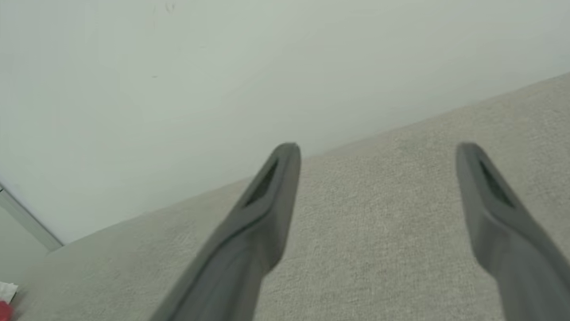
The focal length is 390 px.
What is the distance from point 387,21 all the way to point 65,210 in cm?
86.5

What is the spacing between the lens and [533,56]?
536mm

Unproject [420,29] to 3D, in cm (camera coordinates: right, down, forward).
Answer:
(21.0, -20.7, 57.0)

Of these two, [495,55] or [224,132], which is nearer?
[495,55]

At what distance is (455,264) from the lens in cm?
24.8

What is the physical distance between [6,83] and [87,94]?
174mm

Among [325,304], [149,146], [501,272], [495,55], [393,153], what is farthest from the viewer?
[149,146]

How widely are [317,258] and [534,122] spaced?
23.9 cm

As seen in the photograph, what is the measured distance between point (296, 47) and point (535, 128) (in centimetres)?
42.1

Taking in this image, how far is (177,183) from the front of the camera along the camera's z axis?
2.909 feet

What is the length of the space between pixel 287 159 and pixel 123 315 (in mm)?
378

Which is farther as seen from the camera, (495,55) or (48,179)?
(48,179)

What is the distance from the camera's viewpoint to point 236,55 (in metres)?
0.69

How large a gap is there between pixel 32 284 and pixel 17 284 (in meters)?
0.06

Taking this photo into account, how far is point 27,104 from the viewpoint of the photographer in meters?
0.88

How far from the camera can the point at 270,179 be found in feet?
0.32

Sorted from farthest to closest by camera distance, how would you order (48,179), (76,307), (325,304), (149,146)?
1. (48,179)
2. (149,146)
3. (76,307)
4. (325,304)

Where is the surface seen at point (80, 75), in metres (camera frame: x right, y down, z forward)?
(-0.373, -0.160, 0.800)

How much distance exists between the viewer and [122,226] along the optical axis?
0.67 m

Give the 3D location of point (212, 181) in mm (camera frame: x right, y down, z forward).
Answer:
(-144, 42, 854)

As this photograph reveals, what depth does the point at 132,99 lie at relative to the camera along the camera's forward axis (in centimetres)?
79.7

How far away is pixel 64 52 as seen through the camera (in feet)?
2.57

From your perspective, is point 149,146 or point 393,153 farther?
point 149,146
